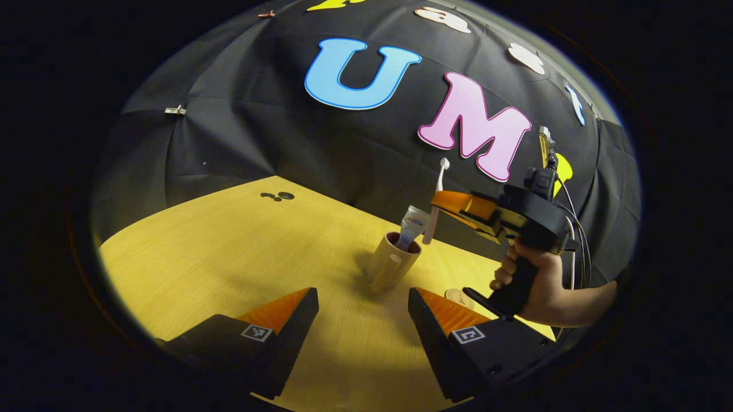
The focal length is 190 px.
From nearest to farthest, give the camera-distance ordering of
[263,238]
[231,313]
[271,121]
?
[231,313]
[263,238]
[271,121]

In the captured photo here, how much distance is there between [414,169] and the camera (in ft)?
1.742

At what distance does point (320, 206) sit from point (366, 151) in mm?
238

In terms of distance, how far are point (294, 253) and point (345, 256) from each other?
10.8cm

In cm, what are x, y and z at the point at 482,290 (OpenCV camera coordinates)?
(33.1, 26.0, 39.3)

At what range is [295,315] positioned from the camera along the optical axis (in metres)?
0.093

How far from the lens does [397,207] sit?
61.4 cm

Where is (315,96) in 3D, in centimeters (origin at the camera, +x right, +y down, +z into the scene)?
(-14.9, -38.2, 43.4)

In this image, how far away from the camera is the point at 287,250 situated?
317 millimetres

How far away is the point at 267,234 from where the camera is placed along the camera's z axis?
331mm

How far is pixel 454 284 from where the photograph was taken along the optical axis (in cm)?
39.5

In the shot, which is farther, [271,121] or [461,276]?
[271,121]

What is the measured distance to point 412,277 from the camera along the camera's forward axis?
0.373 metres

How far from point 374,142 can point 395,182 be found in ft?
0.514

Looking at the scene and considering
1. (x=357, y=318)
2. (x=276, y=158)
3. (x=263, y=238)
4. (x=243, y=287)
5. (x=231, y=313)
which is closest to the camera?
(x=231, y=313)

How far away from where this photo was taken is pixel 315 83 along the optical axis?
1.346 ft

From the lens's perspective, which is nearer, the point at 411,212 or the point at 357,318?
the point at 357,318

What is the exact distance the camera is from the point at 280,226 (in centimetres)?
37.7

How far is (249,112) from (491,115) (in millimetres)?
797

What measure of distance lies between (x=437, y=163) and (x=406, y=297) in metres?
0.426

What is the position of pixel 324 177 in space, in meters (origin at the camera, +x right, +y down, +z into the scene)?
(-0.139, -0.124, 0.603)

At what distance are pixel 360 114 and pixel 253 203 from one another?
0.406m

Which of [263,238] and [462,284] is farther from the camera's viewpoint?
[462,284]
